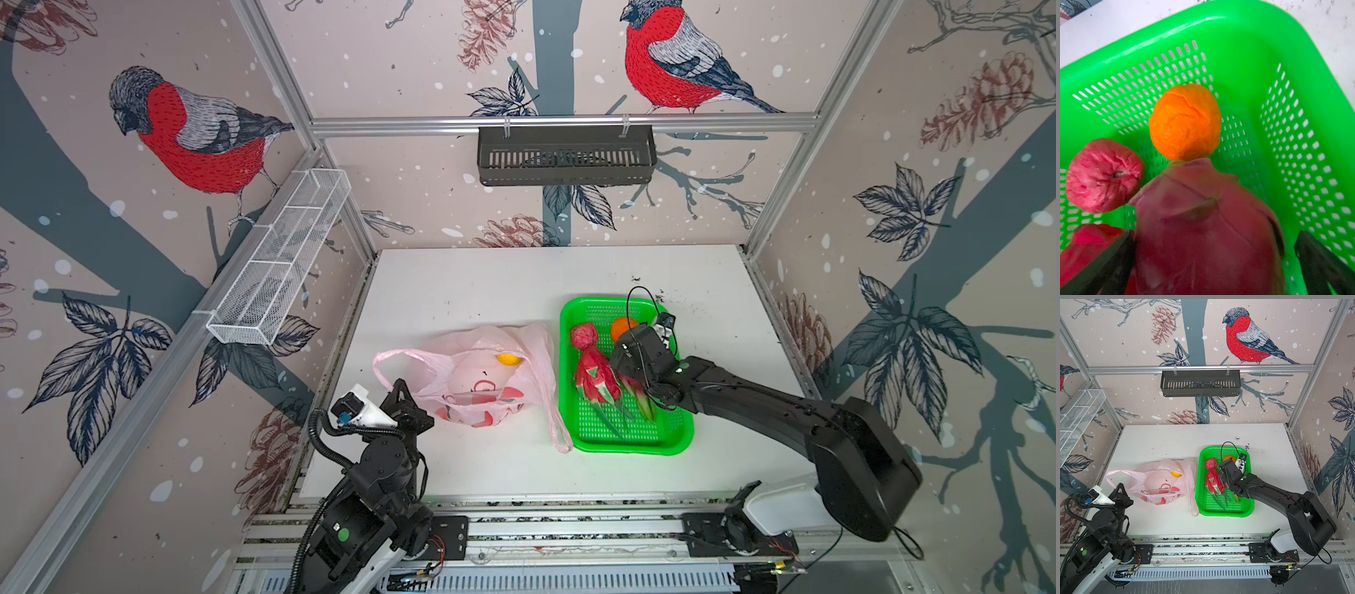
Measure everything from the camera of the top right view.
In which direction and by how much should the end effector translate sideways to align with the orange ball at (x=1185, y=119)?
2.6 cm left
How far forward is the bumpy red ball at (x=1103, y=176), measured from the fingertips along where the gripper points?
6.2 cm
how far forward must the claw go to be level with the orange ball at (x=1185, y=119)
6.8 cm
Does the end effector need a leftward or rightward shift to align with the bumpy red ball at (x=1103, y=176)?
left
